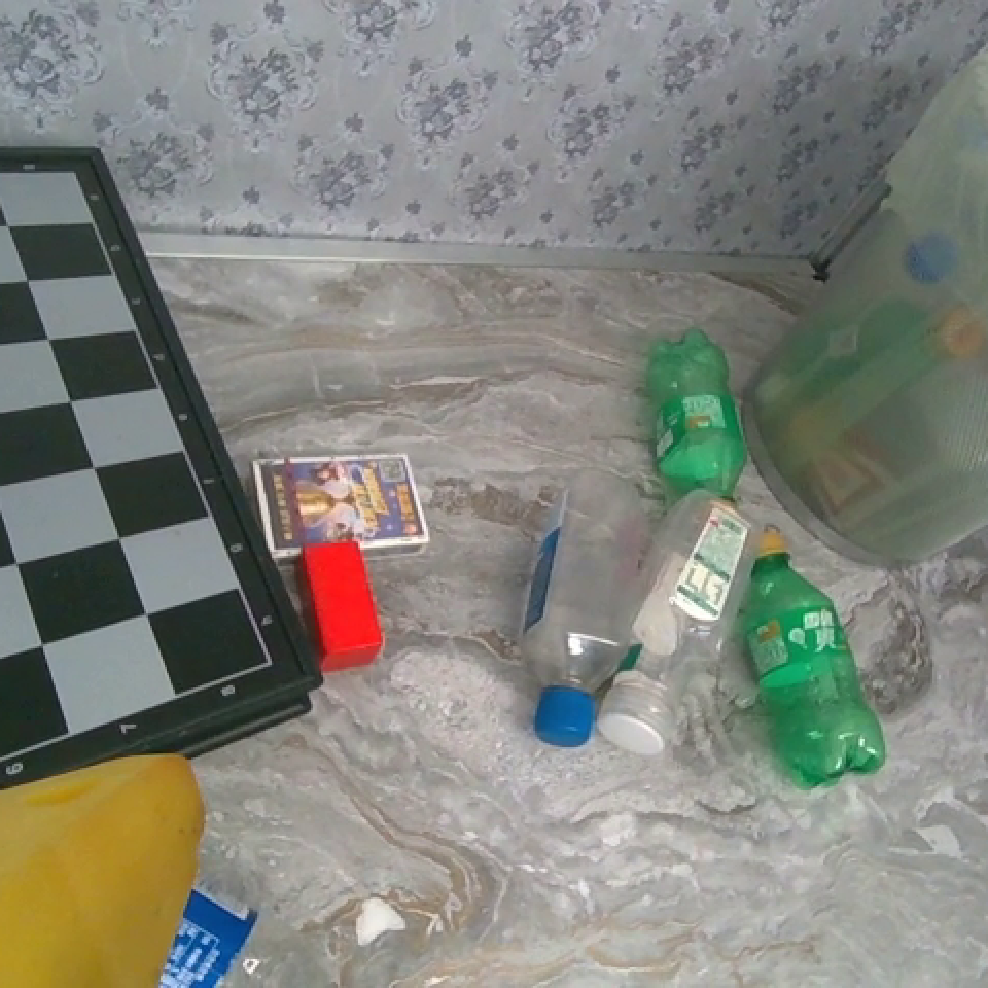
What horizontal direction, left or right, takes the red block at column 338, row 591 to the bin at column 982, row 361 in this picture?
right
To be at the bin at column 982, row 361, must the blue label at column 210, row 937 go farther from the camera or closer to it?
farther
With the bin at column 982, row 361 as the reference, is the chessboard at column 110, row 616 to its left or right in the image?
left
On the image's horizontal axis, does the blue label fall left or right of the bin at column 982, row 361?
left
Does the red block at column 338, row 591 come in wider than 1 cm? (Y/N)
Y
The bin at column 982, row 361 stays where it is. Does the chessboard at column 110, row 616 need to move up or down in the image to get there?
up
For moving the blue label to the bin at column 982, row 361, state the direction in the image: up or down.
up
